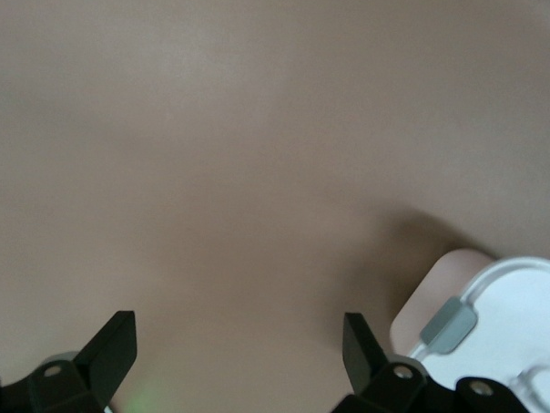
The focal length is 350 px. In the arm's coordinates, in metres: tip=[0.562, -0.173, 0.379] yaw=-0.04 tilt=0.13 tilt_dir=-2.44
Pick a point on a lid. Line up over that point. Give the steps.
Lid: at (490, 333)
Spot straight below the gripper: (278, 194)
Gap right in the picture ≈ 0.239 m
Gap up in the picture ≈ -0.130 m
Picture right, in the arm's axes = (cos(yaw), sin(yaw)) = (cos(-0.04), sin(-0.04)) = (0.999, -0.040)
Picture up, in the arm's axes = (-sin(yaw), cos(yaw)) = (0.040, 0.999)
Move = gap right × picture right + gap up × picture up = 0.239 × (0.999, -0.040) + (-0.130) × (0.040, 0.999) = (0.234, -0.139) m
Goal = tip + move = (0.562, -0.173) + (0.234, -0.139) = (0.796, -0.312) m
Length of the move = √(0.234² + (-0.139)²) = 0.272 m
Lined up to begin with (within 0.02 m)? 0.272 ≥ 0.02, so no
